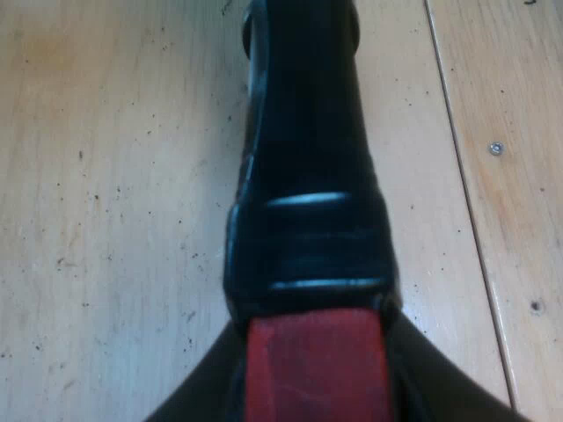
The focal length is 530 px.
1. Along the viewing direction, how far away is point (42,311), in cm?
23.5
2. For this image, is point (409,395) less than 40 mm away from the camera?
Nope.
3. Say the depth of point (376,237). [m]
0.089
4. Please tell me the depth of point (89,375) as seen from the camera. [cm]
22.4
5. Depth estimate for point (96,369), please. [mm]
225
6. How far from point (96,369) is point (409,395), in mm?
177
